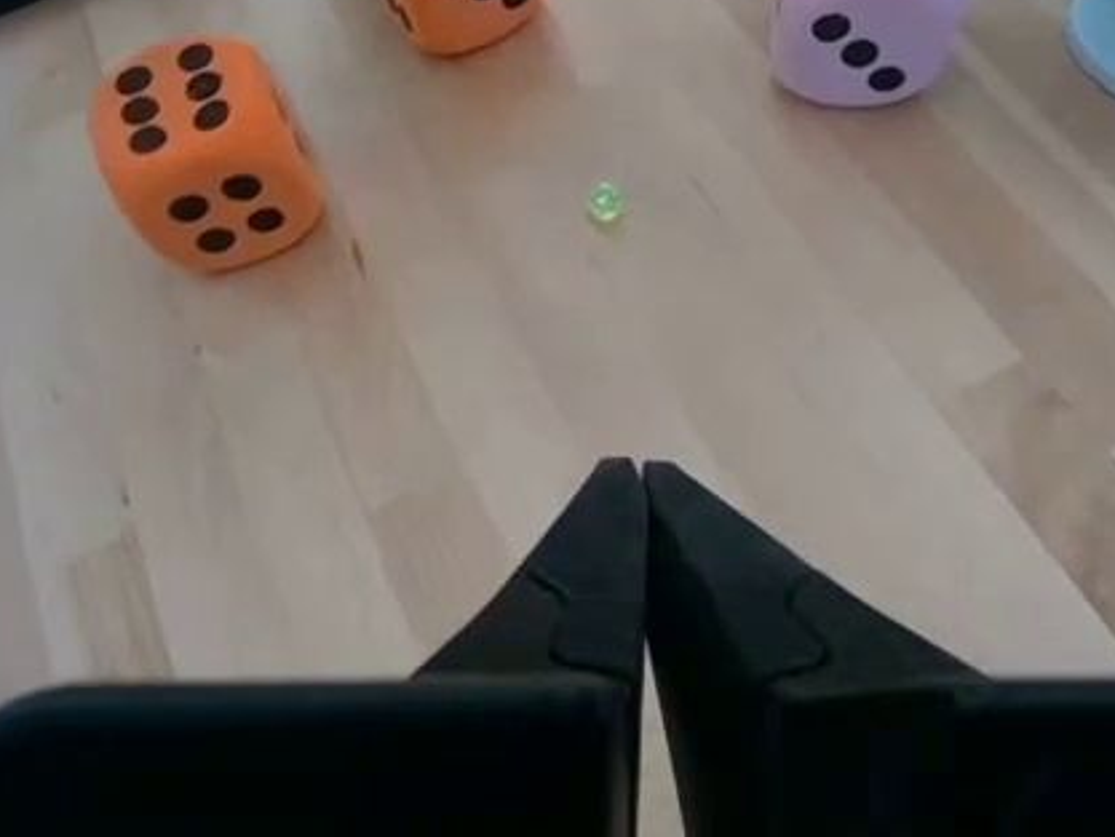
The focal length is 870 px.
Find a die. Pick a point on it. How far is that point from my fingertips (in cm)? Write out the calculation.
Where the fingertips would meet: pixel (646, 505), depth ~ 10.9 cm
Die: pixel (204, 164), depth ~ 36.9 cm
Forward = object depth - fingertip depth = 36.9 - 10.9 = 26.0 cm
Right of the fingertips ~ -16.3 cm
Down from the fingertips ~ -10.1 cm
Distance = sqrt(forward**2 + right**2 + down**2) = sqrt(26.0**2 + (-16.3)**2 + (-10.1)**2) = 32.3 cm
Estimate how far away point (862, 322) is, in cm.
38.6
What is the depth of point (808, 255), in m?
0.405
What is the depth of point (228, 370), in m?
0.409
